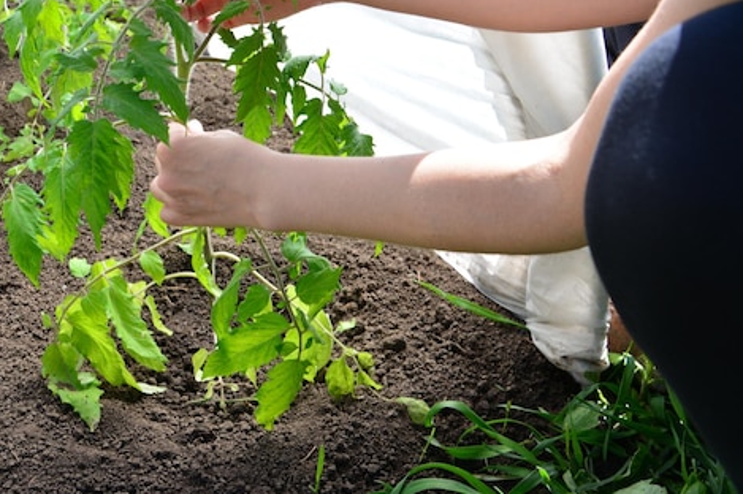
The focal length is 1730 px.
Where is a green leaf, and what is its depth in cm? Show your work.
Pixel: (102, 170)
Edges: (99, 121), (100, 247)
Apparent size = sqrt((100 - 99)^2 + (247 - 121)^2) = 126 px
Physical size: about 9.3 cm
Distance = focal length * physical size / apparent size = 1730 * 9.3 / 126 = 127.7 cm
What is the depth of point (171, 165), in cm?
132.5
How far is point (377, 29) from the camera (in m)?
2.06
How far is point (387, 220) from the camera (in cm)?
123.4
